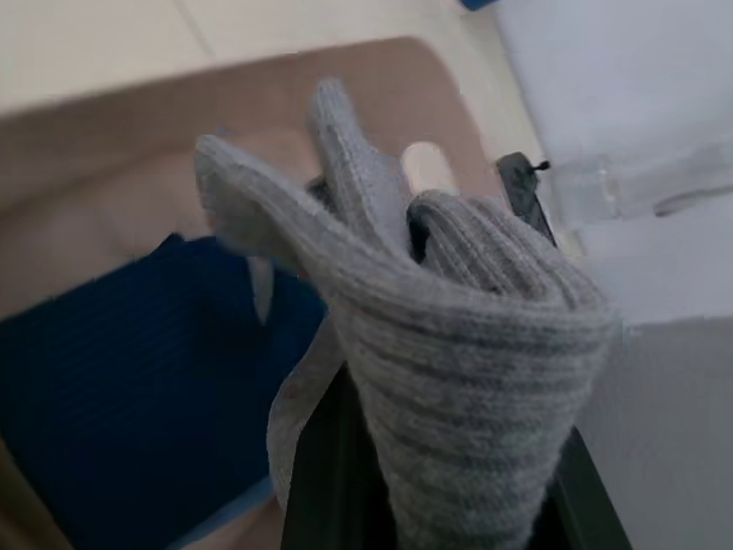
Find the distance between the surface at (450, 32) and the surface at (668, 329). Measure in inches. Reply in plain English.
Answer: It's about 17 inches.
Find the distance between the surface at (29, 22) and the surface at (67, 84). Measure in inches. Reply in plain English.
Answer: It's about 1 inch.
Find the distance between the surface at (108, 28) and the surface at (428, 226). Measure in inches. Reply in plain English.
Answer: It's about 8 inches.
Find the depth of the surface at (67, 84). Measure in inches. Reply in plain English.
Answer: It's roughly 7 inches from the lens.
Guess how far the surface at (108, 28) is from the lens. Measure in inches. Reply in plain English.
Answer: 8 inches.
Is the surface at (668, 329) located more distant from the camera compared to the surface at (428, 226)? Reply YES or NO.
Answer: YES.
